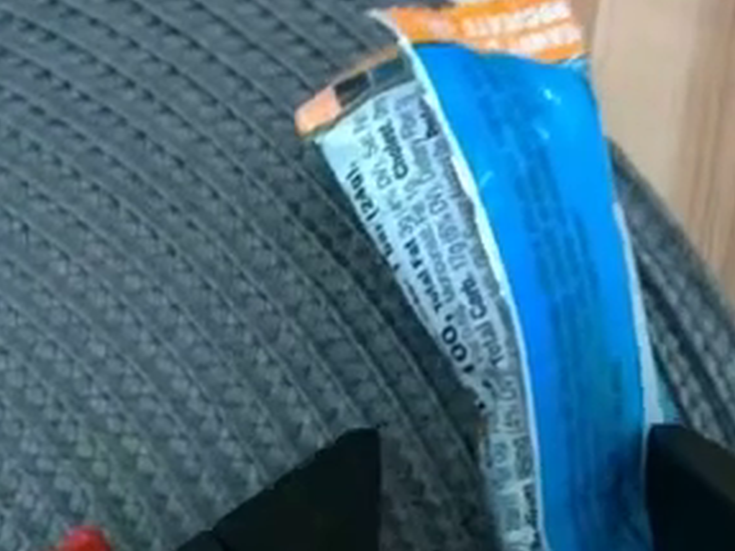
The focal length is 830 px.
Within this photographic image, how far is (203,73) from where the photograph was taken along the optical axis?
0.128 meters

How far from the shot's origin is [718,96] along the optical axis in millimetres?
127

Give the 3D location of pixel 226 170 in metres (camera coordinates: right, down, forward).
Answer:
(-0.020, -0.015, 0.125)

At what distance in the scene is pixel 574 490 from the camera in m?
0.095

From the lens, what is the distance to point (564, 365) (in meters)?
0.096

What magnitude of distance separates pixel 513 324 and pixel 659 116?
0.171ft

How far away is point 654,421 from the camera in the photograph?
102mm

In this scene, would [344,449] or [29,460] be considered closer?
[344,449]

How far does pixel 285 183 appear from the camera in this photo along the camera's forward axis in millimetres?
124

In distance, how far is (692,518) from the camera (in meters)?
0.085

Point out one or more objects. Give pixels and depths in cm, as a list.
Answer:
- blue bar (518, 342): 9.5 cm

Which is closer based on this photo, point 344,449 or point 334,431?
point 344,449

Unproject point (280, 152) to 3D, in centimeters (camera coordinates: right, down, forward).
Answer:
(-1.2, -1.8, 12.5)

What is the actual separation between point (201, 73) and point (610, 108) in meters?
0.062

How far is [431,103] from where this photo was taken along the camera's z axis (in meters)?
0.097

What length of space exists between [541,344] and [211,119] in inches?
2.42
